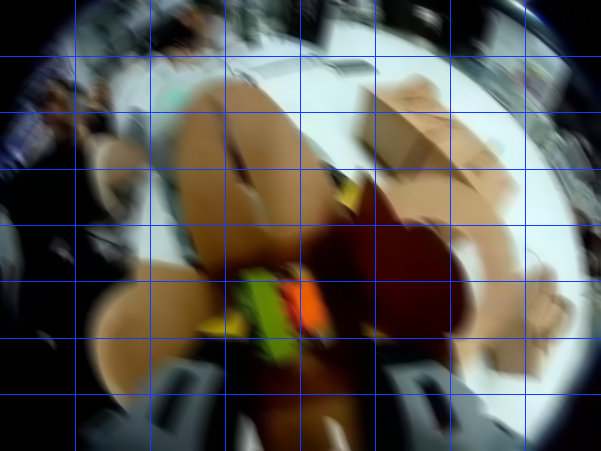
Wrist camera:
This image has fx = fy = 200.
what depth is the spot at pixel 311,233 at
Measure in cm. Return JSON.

{"answer_cm": 11.5}

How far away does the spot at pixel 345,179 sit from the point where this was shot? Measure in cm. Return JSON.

{"answer_cm": 14.0}

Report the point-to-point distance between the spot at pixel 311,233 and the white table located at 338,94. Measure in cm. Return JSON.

{"answer_cm": 32.4}

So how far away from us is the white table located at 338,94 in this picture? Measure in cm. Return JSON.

{"answer_cm": 31.0}

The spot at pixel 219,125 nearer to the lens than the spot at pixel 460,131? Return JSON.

{"answer": true}

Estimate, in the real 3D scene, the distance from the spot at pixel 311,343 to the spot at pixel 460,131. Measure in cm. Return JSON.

{"answer_cm": 25.6}

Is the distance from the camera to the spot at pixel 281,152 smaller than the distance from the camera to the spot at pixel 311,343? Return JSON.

{"answer": true}

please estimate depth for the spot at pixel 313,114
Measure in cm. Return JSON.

{"answer_cm": 28.3}

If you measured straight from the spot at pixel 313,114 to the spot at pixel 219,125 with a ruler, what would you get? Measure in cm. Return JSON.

{"answer_cm": 25.7}

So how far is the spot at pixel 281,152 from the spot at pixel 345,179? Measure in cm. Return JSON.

{"answer_cm": 6.6}

